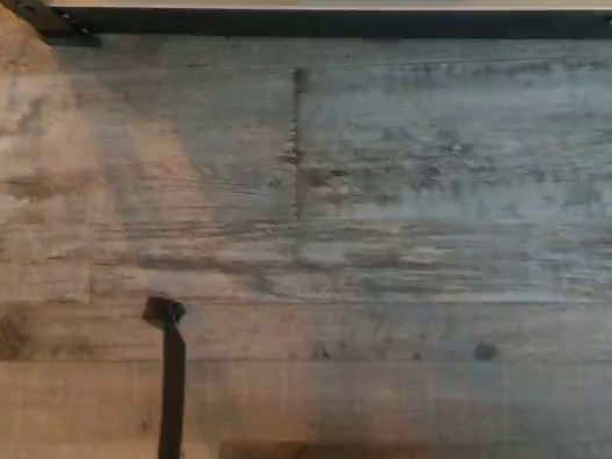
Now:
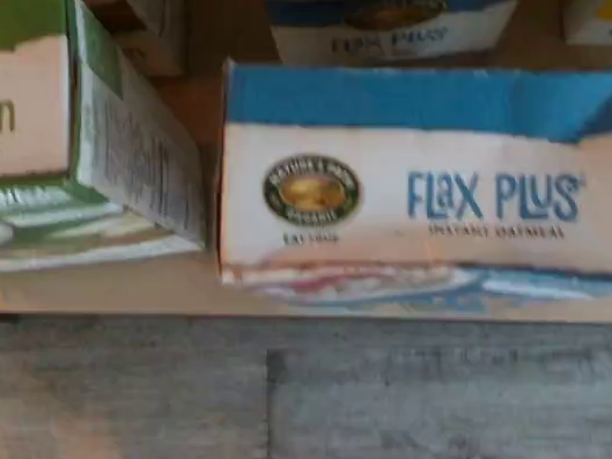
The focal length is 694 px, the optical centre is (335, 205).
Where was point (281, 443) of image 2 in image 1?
[306, 137]
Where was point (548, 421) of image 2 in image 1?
[514, 118]
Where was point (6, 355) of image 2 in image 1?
[91, 74]
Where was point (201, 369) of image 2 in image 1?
[243, 83]
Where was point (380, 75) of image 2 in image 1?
out of view
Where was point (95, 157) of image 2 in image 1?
out of view
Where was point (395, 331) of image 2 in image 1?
[394, 52]
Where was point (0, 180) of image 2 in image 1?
out of view
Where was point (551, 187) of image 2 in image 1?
out of view
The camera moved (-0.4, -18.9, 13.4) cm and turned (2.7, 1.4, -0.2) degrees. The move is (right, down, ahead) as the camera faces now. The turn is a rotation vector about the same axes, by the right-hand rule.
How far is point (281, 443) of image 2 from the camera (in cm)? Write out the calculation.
In image 1: (306, 137)
Lens distortion: small
Corrected for the turn = (306, 137) rotated by (-2.7, -1.4, 0.2) degrees = (289, 170)
Parallax in y = 170 − 443 = -273 px
Pixels from centre = 170 − 205 = -35 px
Depth = (focal length × move down − pixels from centre × move ahead) ÷ parallax = (694 × (-18.9) − (-35) × 13.4) ÷ (-273) = (-13116.6 − (-469)) ÷ (-273) = -12647.6 ÷ (-273) = 46.3 cm
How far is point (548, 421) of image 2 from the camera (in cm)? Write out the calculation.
In image 1: (514, 118)
Lens distortion: small
Corrected for the turn = (514, 118) rotated by (-2.7, -1.4, 0.2) degrees = (495, 152)
Parallax in y = 152 − 421 = -269 px
Pixels from centre = 152 − 205 = -53 px
Depth = (focal length × move down − pixels from centre × move ahead) ÷ parallax = (694 × (-18.9) − (-53) × 13.4) ÷ (-269) = (-13116.6 − (-710.2)) ÷ (-269) = -12406.4 ÷ (-269) = 46.1 cm
